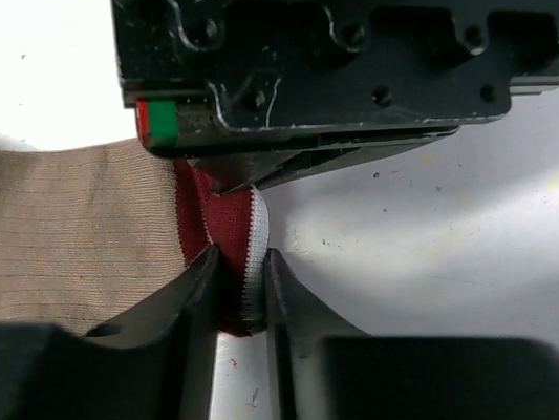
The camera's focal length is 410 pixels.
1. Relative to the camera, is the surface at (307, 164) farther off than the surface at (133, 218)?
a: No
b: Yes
a
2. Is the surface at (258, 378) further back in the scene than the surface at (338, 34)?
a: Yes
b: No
a
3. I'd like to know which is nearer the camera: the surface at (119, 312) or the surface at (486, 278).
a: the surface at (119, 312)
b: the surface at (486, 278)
a
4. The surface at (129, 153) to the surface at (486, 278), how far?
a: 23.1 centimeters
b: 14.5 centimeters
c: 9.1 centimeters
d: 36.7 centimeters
b
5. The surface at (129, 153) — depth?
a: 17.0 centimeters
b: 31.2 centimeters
a
